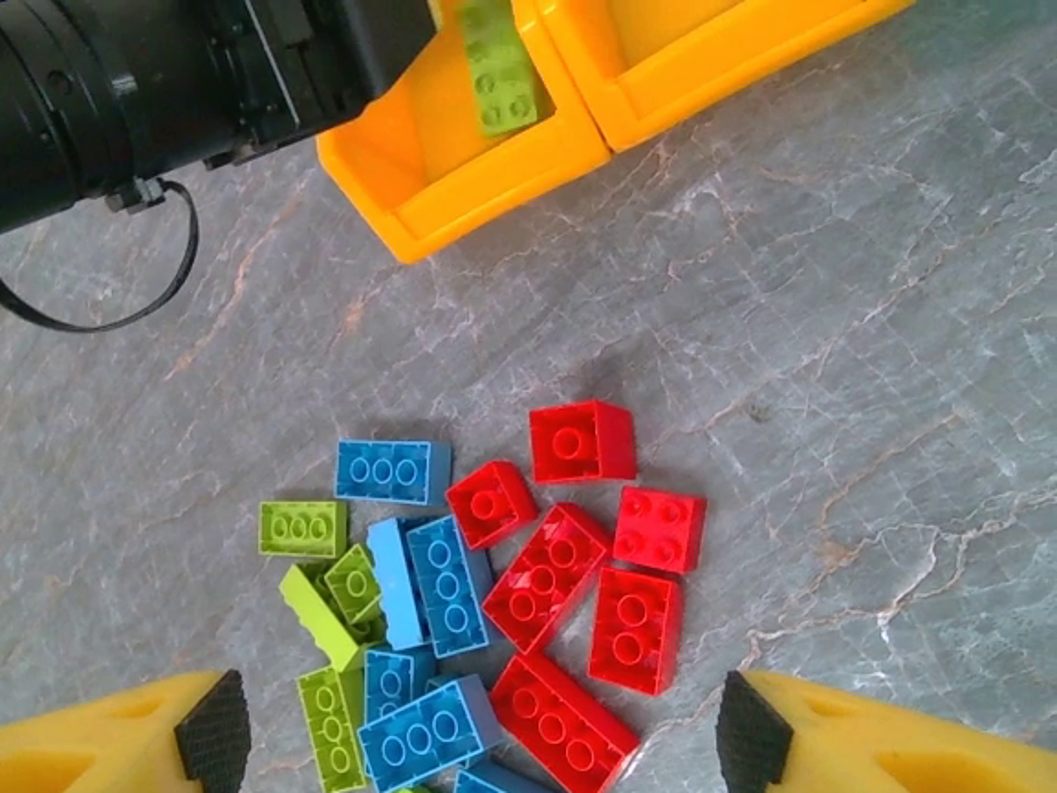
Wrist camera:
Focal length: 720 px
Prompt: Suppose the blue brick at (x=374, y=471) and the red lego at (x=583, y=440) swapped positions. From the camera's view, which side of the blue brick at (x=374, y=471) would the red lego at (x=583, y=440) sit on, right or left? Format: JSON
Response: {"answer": "left"}

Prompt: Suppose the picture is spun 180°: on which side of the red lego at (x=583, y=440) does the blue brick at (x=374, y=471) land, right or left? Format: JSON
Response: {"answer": "right"}

